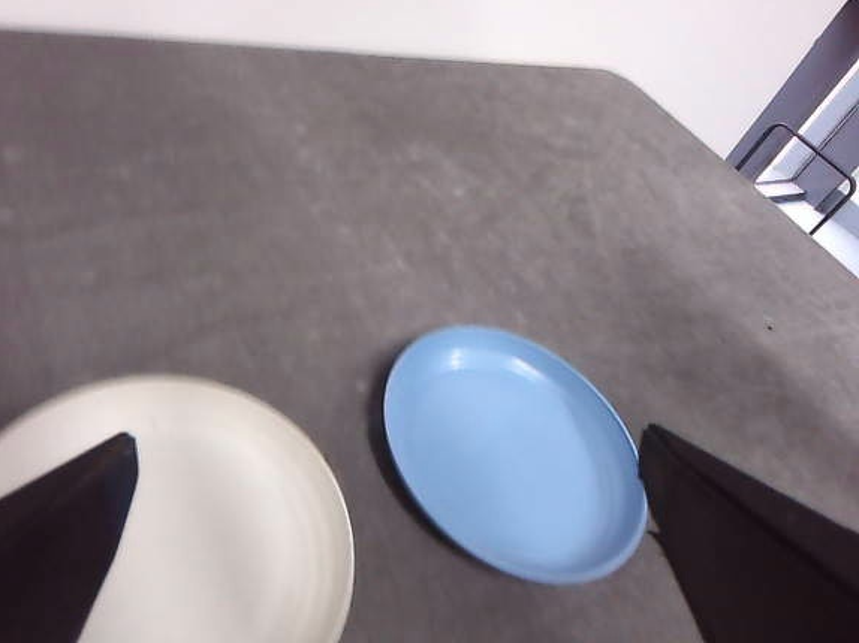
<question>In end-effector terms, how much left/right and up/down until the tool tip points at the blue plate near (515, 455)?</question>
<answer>8.8 cm to the right, 21.5 cm down.</answer>
